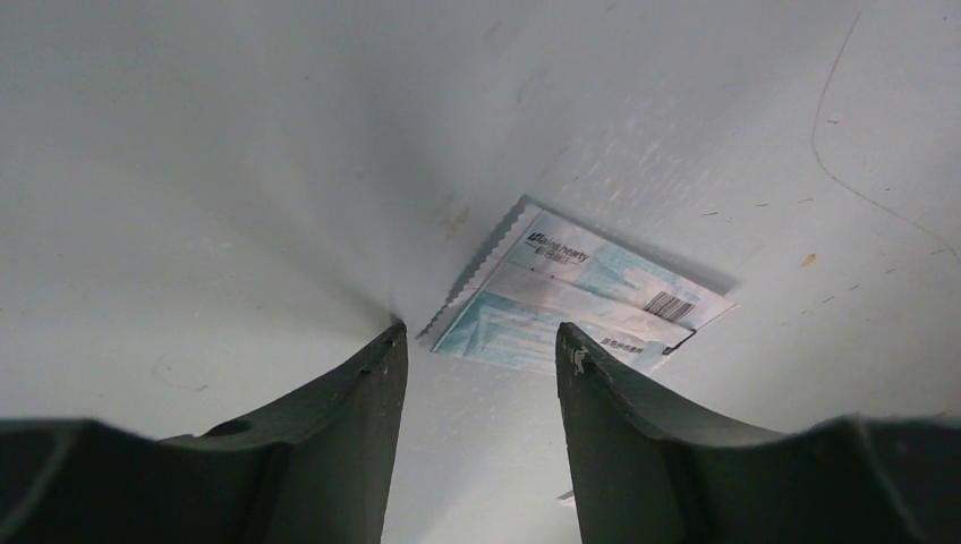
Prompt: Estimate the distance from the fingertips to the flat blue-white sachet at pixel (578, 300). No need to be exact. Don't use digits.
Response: four centimetres

